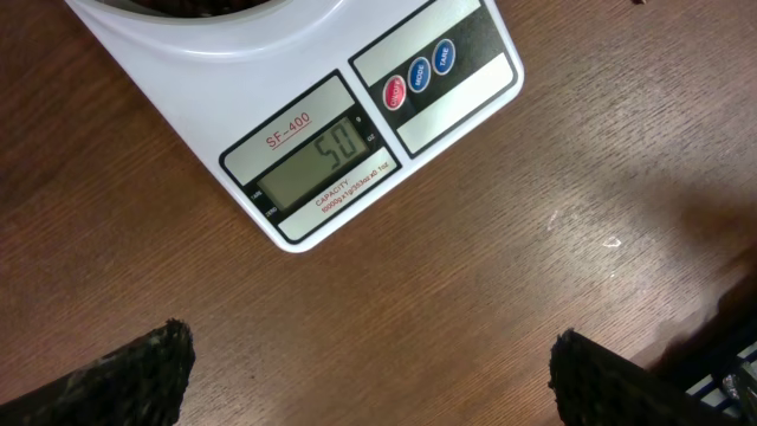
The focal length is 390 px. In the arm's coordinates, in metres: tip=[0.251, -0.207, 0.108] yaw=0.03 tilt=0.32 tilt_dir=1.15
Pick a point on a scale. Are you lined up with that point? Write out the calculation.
Scale: at (316, 94)
Going straight down, the gripper lands at: (347, 238)
Error right in the image: about -0.015 m
Error up in the image: about 0.073 m
Image right, in the arm's axes = (cos(yaw), sin(yaw)) = (cos(0.03), sin(0.03)) = (1.000, 0.030)
Image up, in the arm's axes = (-sin(yaw), cos(yaw)) = (-0.030, 1.000)
Move = error right * image right + error up * image up = -0.015 * (1.000, 0.030) + 0.073 * (-0.030, 1.000) = (-0.017, 0.073) m
Target = tip + move = (0.251, -0.207) + (-0.017, 0.073) = (0.234, -0.134) m
Distance to move = sqrt((-0.017)^2 + 0.073^2) = 0.075 m
Lined up (within 0.02 m)? 0.075 >= 0.02, so no
